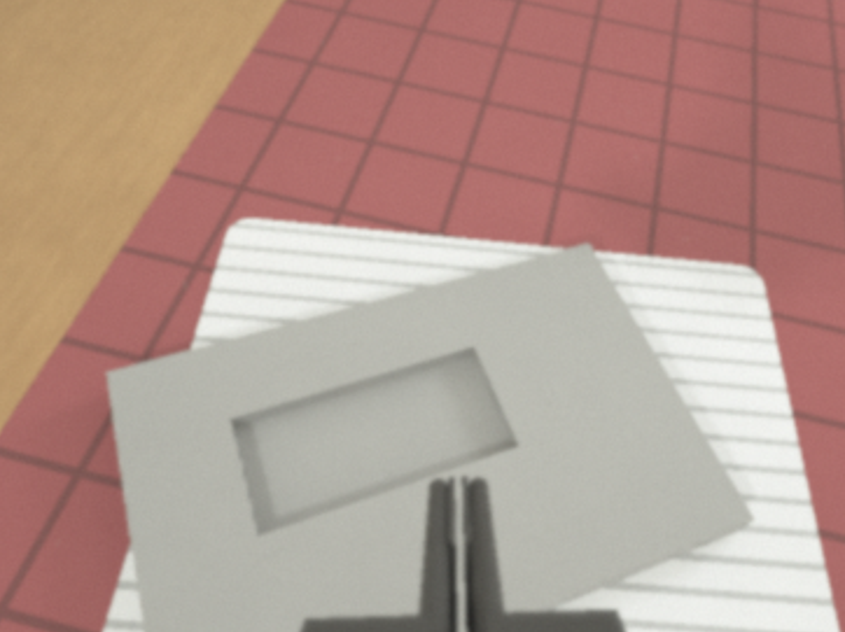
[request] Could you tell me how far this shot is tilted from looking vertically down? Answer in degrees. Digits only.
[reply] 33
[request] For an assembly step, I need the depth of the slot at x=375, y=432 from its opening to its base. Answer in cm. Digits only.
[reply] 0.8
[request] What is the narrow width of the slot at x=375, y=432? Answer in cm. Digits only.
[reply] 4.6
